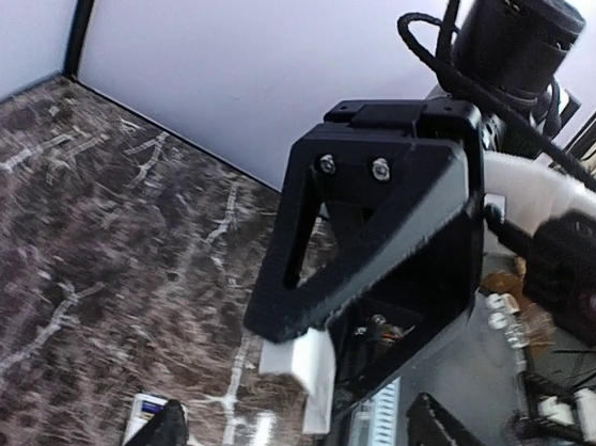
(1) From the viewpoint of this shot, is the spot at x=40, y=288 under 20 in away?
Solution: Yes
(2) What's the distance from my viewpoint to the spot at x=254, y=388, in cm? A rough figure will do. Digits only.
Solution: 41
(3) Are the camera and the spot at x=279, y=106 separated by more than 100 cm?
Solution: No
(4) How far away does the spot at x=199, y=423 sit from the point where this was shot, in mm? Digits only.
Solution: 348
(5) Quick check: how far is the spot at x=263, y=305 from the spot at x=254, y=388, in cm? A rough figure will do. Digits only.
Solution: 36
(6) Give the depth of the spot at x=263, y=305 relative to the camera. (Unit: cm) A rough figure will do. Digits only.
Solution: 10
